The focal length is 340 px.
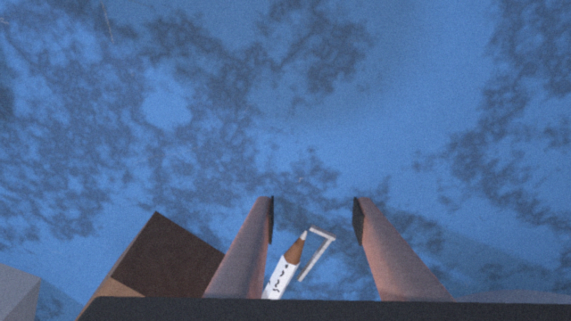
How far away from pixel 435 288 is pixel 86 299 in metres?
0.210

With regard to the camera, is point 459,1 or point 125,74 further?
point 125,74

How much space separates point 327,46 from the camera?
0.130m

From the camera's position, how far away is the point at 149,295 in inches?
5.52

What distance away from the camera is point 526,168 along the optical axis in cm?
14.8

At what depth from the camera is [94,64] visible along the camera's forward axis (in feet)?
0.460

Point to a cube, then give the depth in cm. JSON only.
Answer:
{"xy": [161, 264], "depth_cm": 15.4}

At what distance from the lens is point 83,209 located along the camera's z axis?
17.7cm

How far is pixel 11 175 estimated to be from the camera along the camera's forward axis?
0.170m

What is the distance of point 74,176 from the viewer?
16.8 centimetres

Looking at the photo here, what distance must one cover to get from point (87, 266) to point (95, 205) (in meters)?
0.047

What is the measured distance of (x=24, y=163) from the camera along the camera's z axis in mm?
166

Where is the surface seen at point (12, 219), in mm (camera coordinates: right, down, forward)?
(-149, 32, 184)

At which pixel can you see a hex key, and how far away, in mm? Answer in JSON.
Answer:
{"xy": [318, 251], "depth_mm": 175}

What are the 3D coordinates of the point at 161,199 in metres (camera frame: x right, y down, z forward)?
(-0.063, 0.020, 0.170)

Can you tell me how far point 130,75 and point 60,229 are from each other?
0.104 m

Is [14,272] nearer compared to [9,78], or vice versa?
[9,78]

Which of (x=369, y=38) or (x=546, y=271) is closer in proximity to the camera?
(x=369, y=38)

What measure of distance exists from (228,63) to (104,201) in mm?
100

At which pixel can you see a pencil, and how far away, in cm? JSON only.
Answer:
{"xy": [285, 269], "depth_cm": 17.4}
